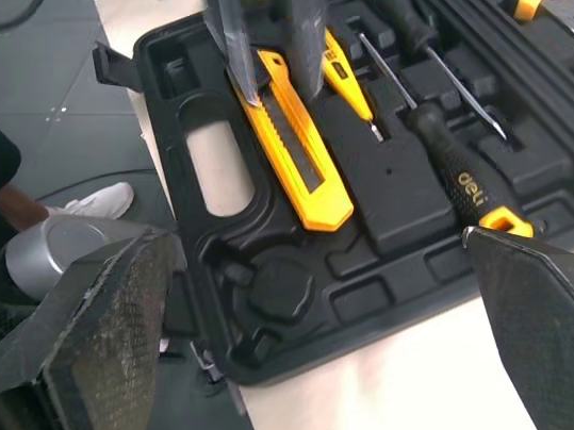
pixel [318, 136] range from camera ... 8 in
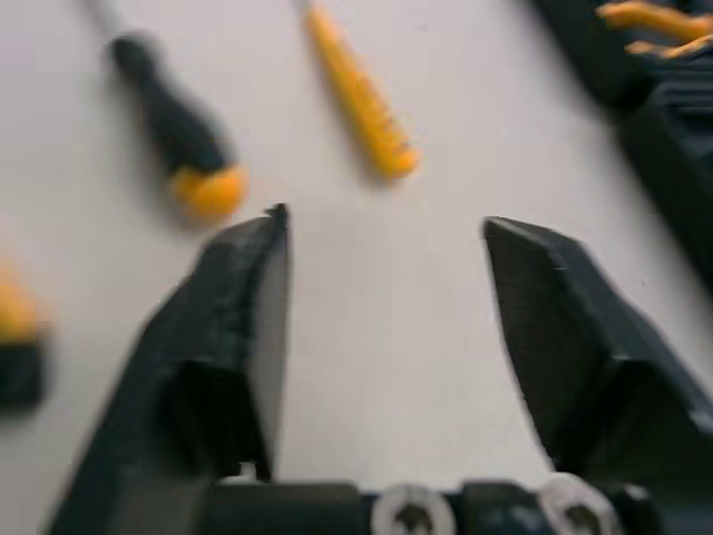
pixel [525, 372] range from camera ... 3 in
